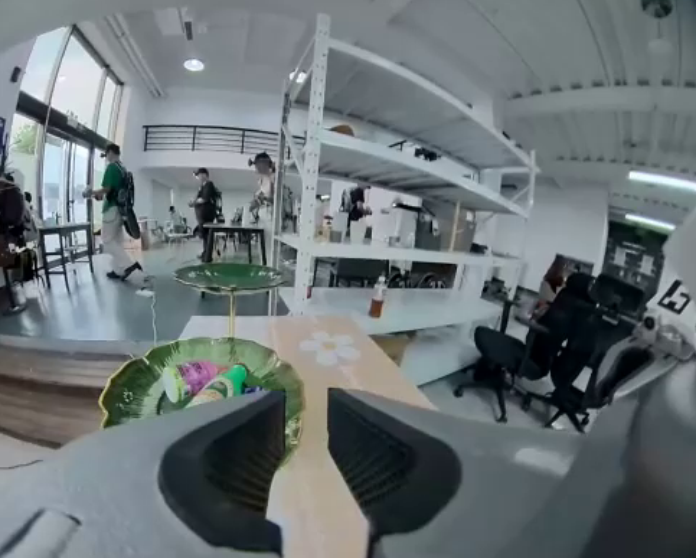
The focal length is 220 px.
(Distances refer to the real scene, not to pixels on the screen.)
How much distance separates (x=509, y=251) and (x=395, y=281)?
4.49 meters

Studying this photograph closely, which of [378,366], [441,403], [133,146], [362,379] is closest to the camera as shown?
[362,379]

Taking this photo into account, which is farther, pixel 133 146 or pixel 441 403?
pixel 133 146

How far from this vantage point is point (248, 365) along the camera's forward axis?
0.24 metres

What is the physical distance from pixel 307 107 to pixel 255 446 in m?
1.59

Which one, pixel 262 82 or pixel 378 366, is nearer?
pixel 378 366

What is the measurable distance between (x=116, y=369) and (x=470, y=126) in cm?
269.4

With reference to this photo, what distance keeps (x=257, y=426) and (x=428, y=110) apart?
1.56m

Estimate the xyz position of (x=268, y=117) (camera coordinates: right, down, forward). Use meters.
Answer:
(-2.135, -4.776, 5.240)

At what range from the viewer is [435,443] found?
0.166 ft

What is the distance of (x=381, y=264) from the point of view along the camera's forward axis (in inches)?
72.84

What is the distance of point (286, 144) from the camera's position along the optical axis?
1.15 metres

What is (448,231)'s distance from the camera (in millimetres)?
1362

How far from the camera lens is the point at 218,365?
208 mm

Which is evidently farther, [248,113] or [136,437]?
[248,113]

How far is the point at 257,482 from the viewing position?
0.231 feet

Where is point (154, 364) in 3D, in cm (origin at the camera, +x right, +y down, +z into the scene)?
(-22.4, 10.3, 18.5)

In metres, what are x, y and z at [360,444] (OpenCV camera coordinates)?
(0.007, 0.064, 0.073)

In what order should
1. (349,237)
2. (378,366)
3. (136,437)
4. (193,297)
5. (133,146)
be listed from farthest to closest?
(133,146) > (193,297) > (349,237) > (378,366) > (136,437)

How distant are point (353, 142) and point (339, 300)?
868mm

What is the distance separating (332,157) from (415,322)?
977mm

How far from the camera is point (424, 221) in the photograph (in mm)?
1257

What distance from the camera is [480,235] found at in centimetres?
217.1
